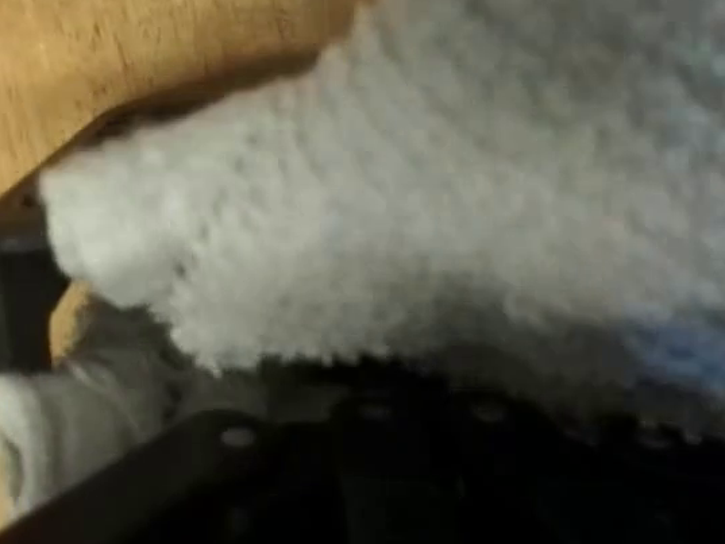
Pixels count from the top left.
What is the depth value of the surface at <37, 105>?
roughly 0.252 m
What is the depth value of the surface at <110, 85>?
roughly 0.253 m
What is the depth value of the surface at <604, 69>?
roughly 0.120 m
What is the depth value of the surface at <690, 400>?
roughly 0.132 m
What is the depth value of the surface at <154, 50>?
roughly 0.252 m
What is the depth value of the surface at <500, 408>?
roughly 0.134 m
